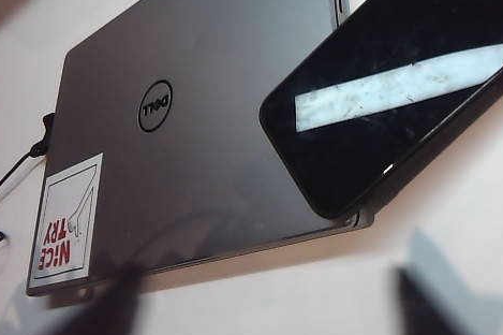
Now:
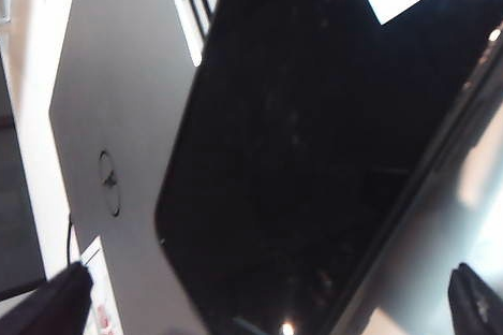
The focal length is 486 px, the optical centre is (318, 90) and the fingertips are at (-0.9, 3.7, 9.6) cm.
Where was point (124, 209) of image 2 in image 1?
[168, 125]
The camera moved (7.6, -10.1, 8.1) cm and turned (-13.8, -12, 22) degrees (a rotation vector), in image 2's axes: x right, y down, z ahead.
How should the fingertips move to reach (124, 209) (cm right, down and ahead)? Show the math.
Match in image 1: (168, 125)
Lens distortion: small
With the camera's turn undone = (168, 125) rotated by (13.8, 12, -22) degrees = (273, 43)
Parallax in y = 43 − 209 = -166 px
Pixels from centre = 43 − 90 = -47 px
Depth = (focal length × move down − pixels from centre × move ahead) ÷ parallax = (486 × (-10.1) − (-47) × 8.1) ÷ (-166) = (-4908.6 − (-380.7)) ÷ (-166) = -4527.9 ÷ (-166) = 27.3 cm
Right of the camera = (x − centre x) × depth ÷ focal length = (124 − 318) × 27.3 ÷ 486 = -10.9 cm
Down from the camera = (y − centre y) × depth ÷ focal length = (209 − 90) × 27.3 ÷ 486 = 6.7 cm
From the fingertips = (right, down, depth) − fingertips = (-10.9, 6.7, 27.3) − (-0.9, 3.7, 9.6) = (-10.0, 3.0, 17.7) cm
Between the fingers? no
